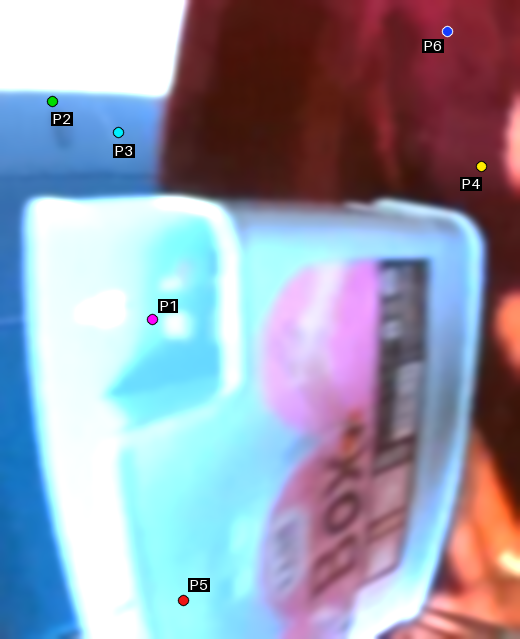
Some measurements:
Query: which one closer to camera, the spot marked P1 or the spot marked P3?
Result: The spot marked P1 is closest.
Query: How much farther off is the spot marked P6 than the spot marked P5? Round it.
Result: The spot marked P6 sits 5 centimetres further back.
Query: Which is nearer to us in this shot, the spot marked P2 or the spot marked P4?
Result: The spot marked P4 is closer.
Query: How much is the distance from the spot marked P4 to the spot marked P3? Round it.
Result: Roughly 131 centimetres.
